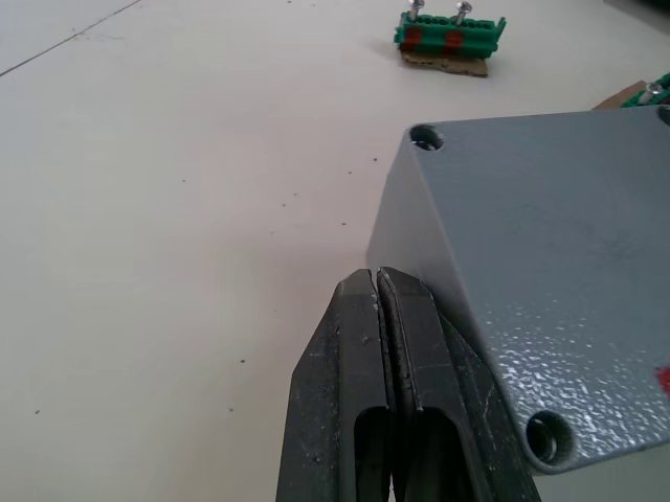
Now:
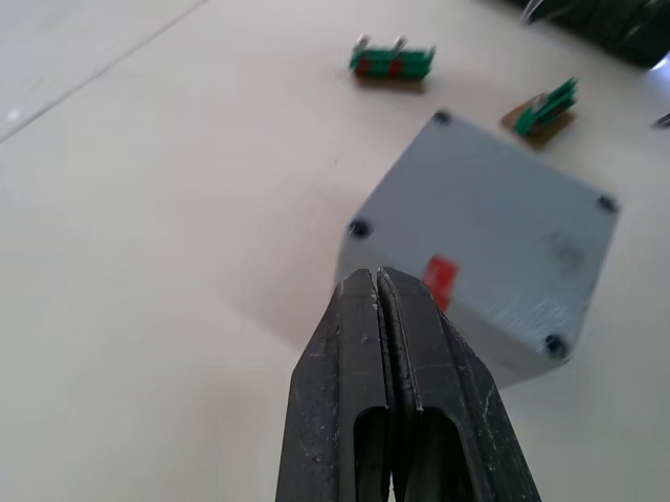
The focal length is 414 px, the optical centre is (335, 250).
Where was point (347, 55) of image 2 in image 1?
[394, 23]
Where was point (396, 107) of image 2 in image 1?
[454, 90]
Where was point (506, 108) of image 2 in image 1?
[596, 98]
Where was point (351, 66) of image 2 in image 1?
[397, 37]
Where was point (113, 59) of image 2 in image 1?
[97, 18]
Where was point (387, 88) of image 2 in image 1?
[443, 67]
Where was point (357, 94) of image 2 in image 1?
[403, 73]
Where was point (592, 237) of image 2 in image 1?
out of view
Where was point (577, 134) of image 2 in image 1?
out of view
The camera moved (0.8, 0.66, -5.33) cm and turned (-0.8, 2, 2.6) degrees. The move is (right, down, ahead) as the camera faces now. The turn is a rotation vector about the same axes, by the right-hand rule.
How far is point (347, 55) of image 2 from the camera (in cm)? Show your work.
In image 1: (394, 23)
Lens distortion: small
With the camera's turn undone = (394, 23) rotated by (0.8, -2, -2.6) degrees = (369, 14)
Shift in y = 14 - 55 = -41 px
Pixels from centre = 14 - 250 = -236 px
Depth = (focal length × move down - pixels from centre × move ahead) / shift = (414 × 0.66 - (-236) × (-5.33)) / (-41) = (273.24 - 1257.88) / (-41) = -984.64 / (-41) = 24.0 cm
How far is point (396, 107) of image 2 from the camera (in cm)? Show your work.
In image 1: (454, 90)
Lens distortion: small
With the camera's turn undone = (454, 90) rotated by (0.8, -2, -2.6) degrees = (432, 80)
Shift in x = 432 - 396 = 36 px
Pixels from centre = 432 - 335 = 97 px
Depth = (focal length × move right - pixels from centre × move ahead) / shift = (414 × 0.8 - 97 × (-5.33)) / 36 = (331.2 - (-517.01)) / 36 = 848.21 / 36 = 23.6 cm
